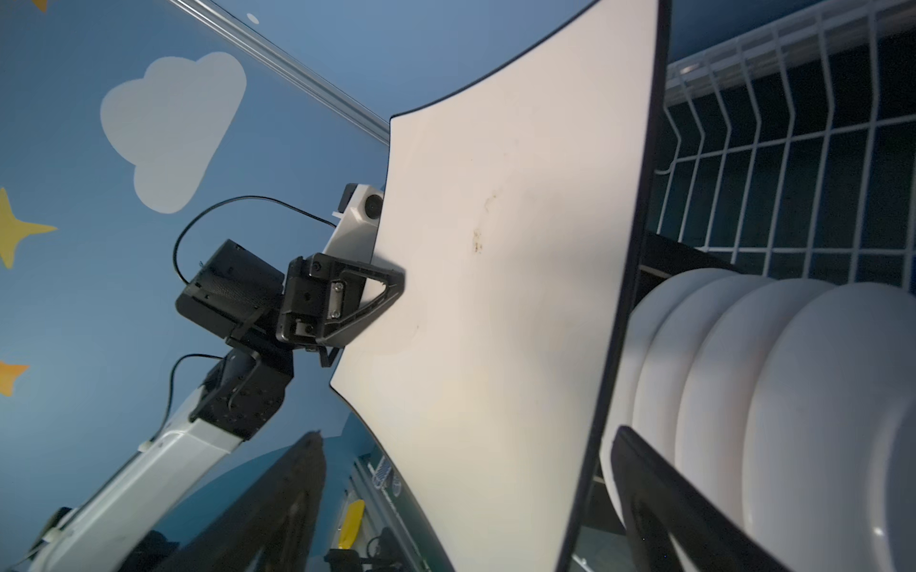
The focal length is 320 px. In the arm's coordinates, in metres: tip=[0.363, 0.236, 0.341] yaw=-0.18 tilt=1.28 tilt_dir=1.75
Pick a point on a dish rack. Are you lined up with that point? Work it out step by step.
Dish rack: pixel (784, 185)
Spot straight below the gripper: (537, 456)
Offset right in the picture ≈ 0.135 m
Offset up in the picture ≈ 0.225 m
Picture right, in the arm's axes = (cos(yaw), sin(yaw)) = (cos(-0.18), sin(-0.18)) = (0.984, -0.179)
Picture up, in the arm's axes = (-sin(yaw), cos(yaw)) = (0.179, 0.984)
Move = offset right × picture right + offset up × picture up = 0.135 × (0.984, -0.179) + 0.225 × (0.179, 0.984) = (0.173, 0.197) m
Target = tip + move = (0.363, 0.236) + (0.173, 0.197) = (0.536, 0.433) m
Distance to move = √(0.173² + 0.197²) = 0.262 m
Lined up (within 0.02 m)? 0.262 ≥ 0.02, so no
